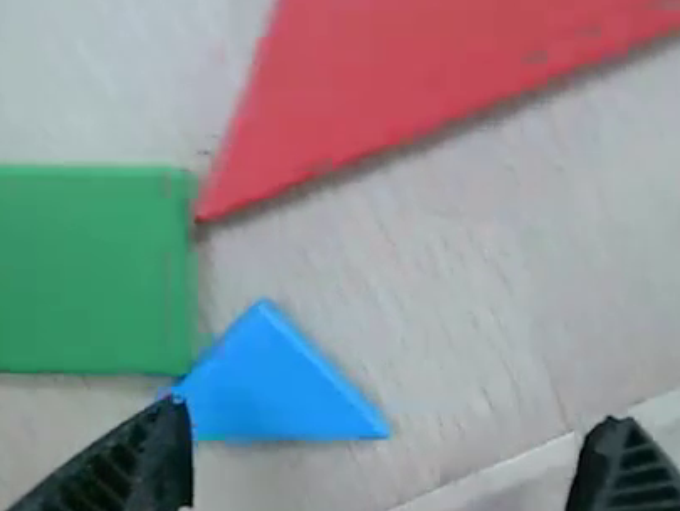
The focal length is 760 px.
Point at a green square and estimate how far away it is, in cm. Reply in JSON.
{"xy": [86, 252], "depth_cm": 13.4}
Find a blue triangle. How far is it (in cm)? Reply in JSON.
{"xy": [261, 384], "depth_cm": 13.8}
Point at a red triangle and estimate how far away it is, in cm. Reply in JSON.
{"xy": [407, 29], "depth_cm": 12.7}
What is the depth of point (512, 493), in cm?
14.9
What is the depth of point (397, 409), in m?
0.15
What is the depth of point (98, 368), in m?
0.14
